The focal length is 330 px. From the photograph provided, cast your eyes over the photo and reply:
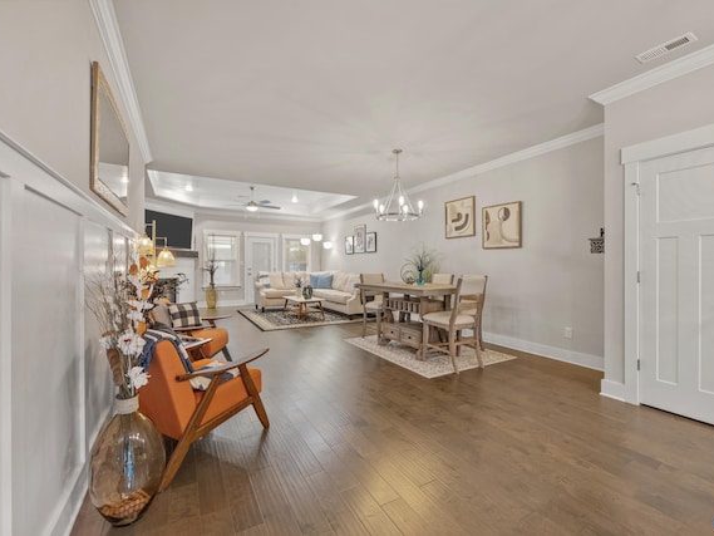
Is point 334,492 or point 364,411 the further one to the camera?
point 364,411

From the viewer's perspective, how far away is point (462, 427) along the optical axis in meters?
2.38

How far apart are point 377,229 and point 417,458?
623 centimetres

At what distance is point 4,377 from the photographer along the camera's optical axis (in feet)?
3.34

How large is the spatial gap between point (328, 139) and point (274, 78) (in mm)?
1290

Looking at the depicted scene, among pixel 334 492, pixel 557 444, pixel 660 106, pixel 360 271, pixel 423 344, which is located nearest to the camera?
pixel 334 492

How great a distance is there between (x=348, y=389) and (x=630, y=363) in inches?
97.4

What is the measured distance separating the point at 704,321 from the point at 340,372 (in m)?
3.14

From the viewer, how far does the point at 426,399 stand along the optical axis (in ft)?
9.43

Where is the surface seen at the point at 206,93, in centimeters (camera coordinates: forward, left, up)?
(295, 131, 153)

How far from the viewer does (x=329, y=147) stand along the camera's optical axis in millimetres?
4199

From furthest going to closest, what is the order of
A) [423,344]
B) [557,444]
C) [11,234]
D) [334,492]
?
[423,344] → [557,444] → [334,492] → [11,234]

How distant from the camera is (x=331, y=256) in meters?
10.1

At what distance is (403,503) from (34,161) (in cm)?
208

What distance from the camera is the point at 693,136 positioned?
93.2 inches

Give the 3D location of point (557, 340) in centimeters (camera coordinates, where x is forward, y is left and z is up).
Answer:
(399, -251, -91)

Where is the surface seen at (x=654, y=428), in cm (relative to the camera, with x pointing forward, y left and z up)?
(228, -215, -116)

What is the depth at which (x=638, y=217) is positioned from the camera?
2.68 m

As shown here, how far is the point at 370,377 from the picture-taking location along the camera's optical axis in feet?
11.4

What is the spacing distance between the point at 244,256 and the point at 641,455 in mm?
9315

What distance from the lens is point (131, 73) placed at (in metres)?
2.64

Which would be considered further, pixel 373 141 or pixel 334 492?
pixel 373 141

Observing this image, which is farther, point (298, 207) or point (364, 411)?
point (298, 207)
